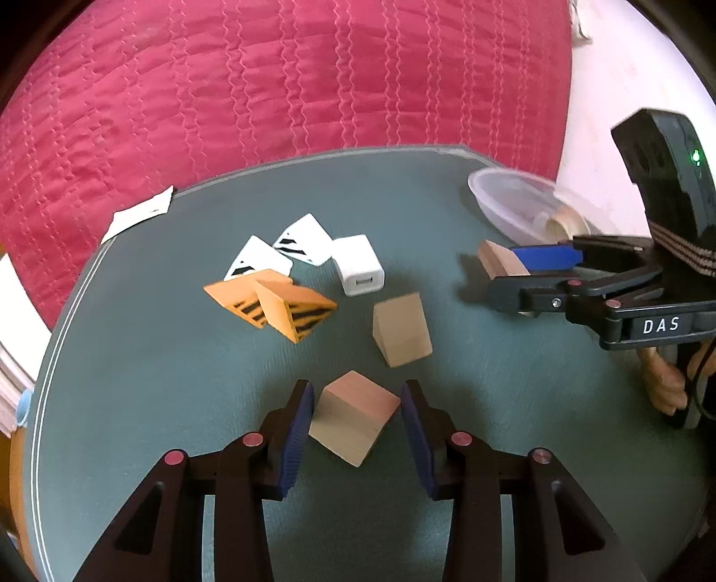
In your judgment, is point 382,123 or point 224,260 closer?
point 224,260

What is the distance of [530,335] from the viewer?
6.86 inches

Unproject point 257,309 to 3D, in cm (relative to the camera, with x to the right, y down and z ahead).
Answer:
(-6.3, -0.3, 16.3)

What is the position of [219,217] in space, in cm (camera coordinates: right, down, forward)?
(-18.0, -12.5, 30.5)

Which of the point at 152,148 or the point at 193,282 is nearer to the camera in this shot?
the point at 193,282

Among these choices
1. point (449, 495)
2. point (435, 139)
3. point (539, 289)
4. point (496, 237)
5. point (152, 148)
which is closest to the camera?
point (449, 495)

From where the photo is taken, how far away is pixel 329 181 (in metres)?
0.359

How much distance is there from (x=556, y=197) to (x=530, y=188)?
0.043 m

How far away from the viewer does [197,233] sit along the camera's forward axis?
0.922ft

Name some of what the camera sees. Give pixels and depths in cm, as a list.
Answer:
- green table mat (179, 403): 14.3 cm
- white paper (138, 215): 34.0 cm
- red quilt (269, 90): 35.3 cm
- white charger cube (358, 264): 19.4 cm
- wedge (501, 264): 14.6 cm
- plain wooden block (354, 419): 10.5 cm

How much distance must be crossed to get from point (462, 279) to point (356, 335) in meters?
0.103

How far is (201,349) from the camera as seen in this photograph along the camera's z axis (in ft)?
0.562

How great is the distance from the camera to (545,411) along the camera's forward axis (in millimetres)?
135

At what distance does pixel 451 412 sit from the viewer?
141 mm

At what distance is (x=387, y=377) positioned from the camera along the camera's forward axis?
0.518 feet

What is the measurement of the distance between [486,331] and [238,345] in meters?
0.172

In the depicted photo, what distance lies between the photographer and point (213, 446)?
0.127 metres

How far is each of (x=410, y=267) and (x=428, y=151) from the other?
394 mm
